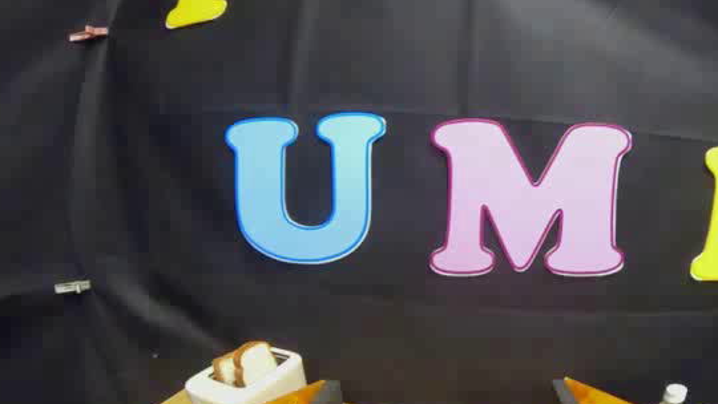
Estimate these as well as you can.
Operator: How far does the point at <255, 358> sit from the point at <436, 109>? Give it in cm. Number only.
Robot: 59.9
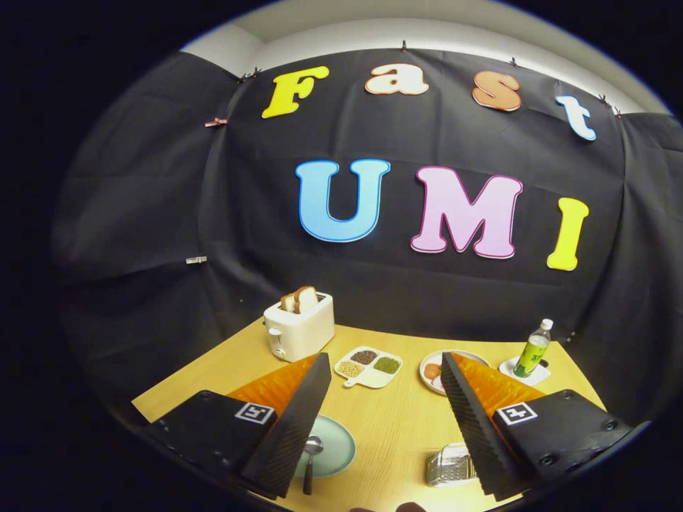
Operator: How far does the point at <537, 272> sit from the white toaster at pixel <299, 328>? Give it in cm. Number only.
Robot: 80.8
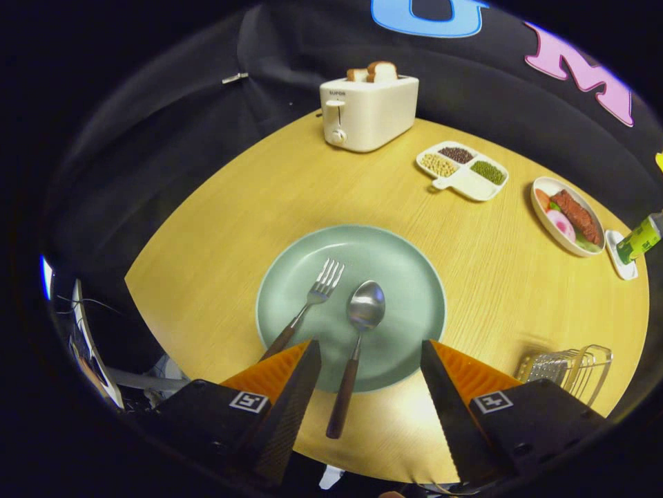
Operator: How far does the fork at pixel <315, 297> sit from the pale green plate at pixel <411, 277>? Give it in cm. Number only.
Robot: 11.3
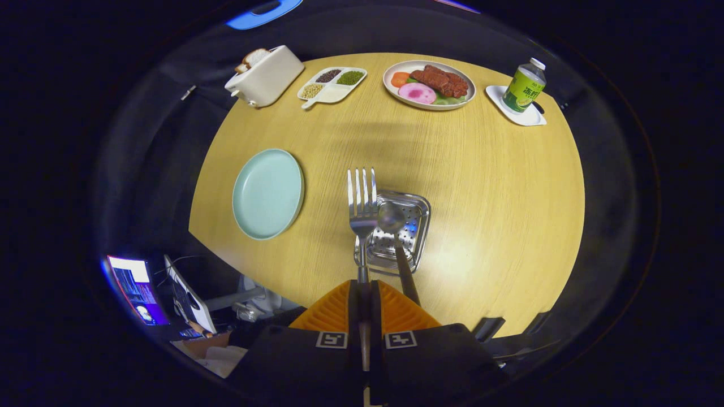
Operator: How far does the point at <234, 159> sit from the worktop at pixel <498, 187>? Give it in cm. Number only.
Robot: 63.7
